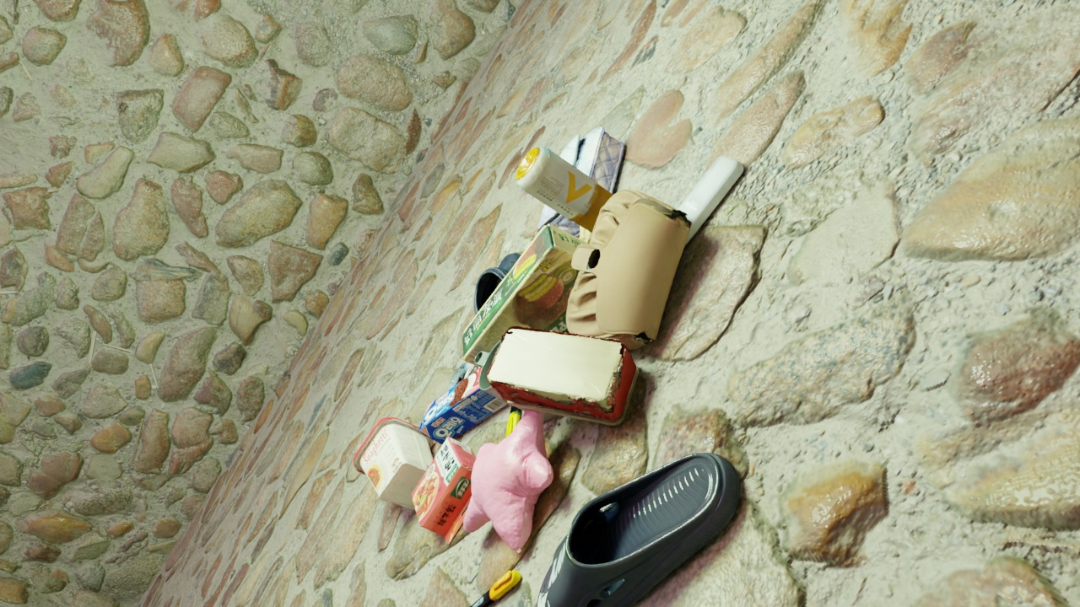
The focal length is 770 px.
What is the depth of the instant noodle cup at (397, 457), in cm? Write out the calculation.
Opposite edges: (409, 423), (379, 499)
True span: about 13.7 cm
Span in the image = sqrt((409 - 379)^2 + (499 - 423)^2) = 82 px
Distance = focal length * true span / span in the image = 770 * 13.7 / 82 = 128.6 cm
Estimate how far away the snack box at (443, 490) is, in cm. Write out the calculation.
Opposite edges: (468, 448), (422, 527)
True span: about 13.8 cm
Span in the image = sqrt((468 - 422)^2 + (527 - 448)^2) = 91 px
Distance = focal length * true span / span in the image = 770 * 13.8 / 91 = 116.8 cm
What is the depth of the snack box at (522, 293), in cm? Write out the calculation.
Opposite edges: (569, 233), (469, 362)
True span: about 23.5 cm
Span in the image = sqrt((569 - 469)^2 + (362 - 233)^2) = 163 px
Distance = focal length * true span / span in the image = 770 * 23.5 / 163 = 111.0 cm
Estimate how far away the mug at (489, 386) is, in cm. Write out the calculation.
Opposite edges: (497, 342), (549, 421)
True span: about 13.1 cm
Span in the image = sqrt((549 - 497)^2 + (421 - 342)^2) = 95 px
Distance = focal length * true span / span in the image = 770 * 13.1 / 95 = 106.2 cm
